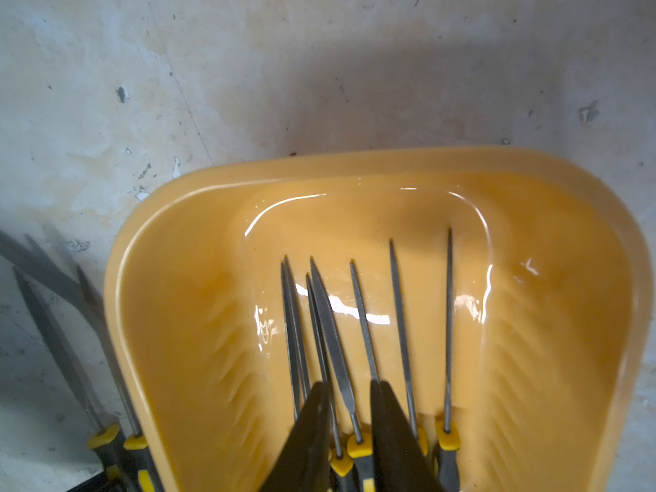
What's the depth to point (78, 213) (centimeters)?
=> The camera is 15.7 centimeters from point (78, 213).
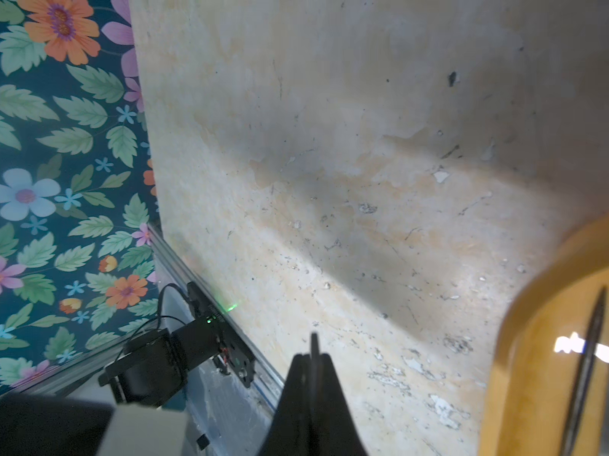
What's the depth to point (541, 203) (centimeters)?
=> The camera is 11.7 centimeters from point (541, 203).
